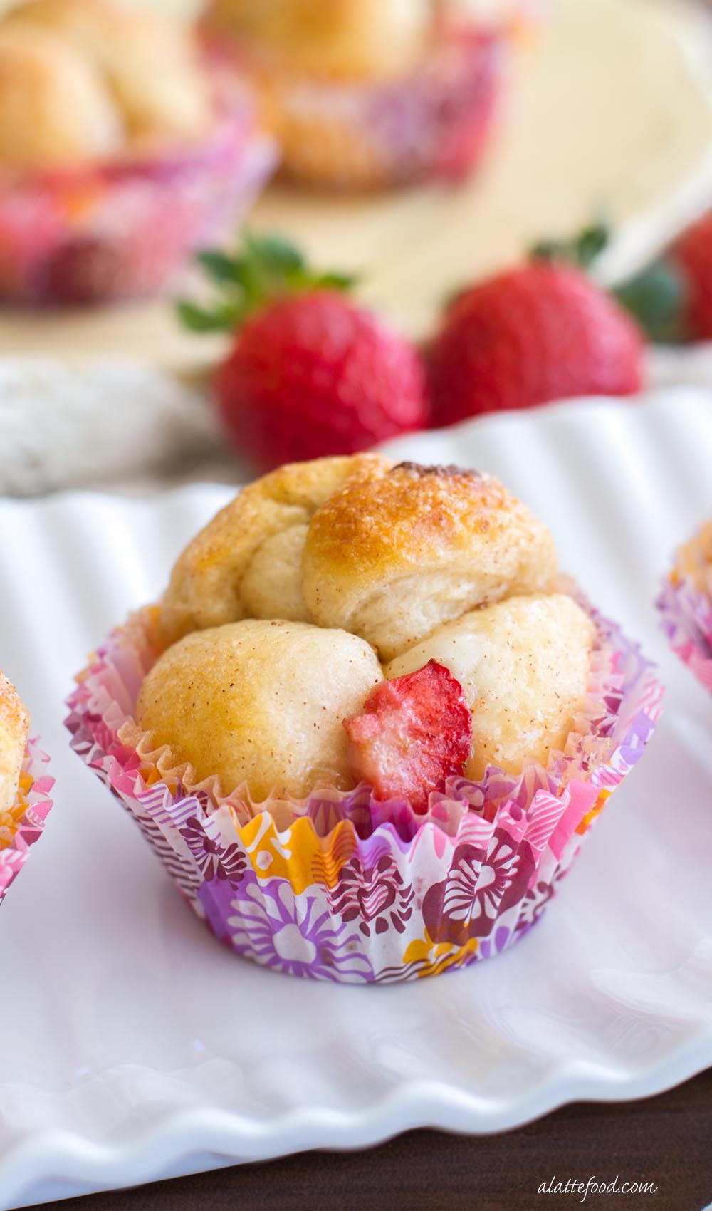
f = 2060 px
Q: Guess how far the strawberry stem at column 253, row 282 is from the lens. Give it in centimetres. Tell me briefly.
A: Around 36.0 centimeters.
Q: Can you tell if the surface at column 273, row 870 is closer to the camera than the surface at column 131, row 88?
A: yep
Q: Which is closer: the monkey bread muffin at column 367, row 721, the fresh strawberry at column 304, row 361? Tell me briefly.
A: That would be the monkey bread muffin.
Q: What's the straight distance from the cinnamon sugar coated dough ball at column 419, row 553 over to the sliced strawberry piece at column 411, row 735? Give it in centimetres. Tell me briefly.
A: approx 2.3 centimeters
Q: what depth is the sliced strawberry piece at
Give it in centimetres. Tell me briefly.
A: Around 22.3 centimeters.
Q: Compare the depth of the cinnamon sugar coated dough ball at column 419, row 553 and the surface at column 85, row 388. Which is farther? Tell me briefly.
A: The surface at column 85, row 388.
Q: Determine the distance from the fresh strawberry at column 304, row 361 to the strawberry stem at column 253, row 282. Give it in centimetres. Tell me briefly.
A: Estimated: 3.1 centimeters.
Q: What's the depth to the surface at column 279, row 535? Give it in centimetres. Tell me briefly.
A: Close to 24.6 centimeters.
